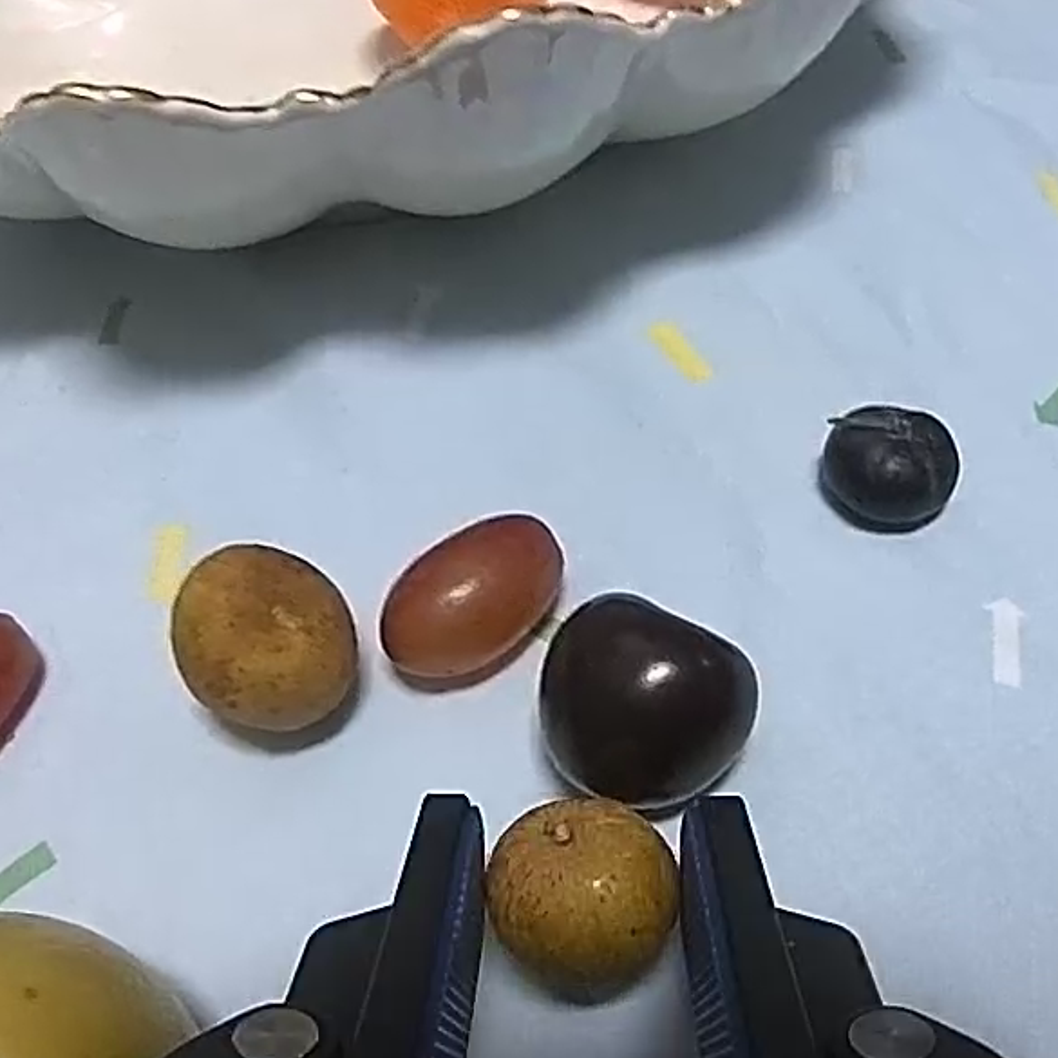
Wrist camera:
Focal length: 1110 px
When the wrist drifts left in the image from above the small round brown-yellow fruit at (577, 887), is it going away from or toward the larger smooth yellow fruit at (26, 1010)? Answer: Toward.
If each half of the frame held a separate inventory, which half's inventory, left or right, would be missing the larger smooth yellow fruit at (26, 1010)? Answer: Right.
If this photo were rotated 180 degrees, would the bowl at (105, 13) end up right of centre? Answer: Yes.
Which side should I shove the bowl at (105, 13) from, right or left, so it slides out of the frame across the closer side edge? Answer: Right.
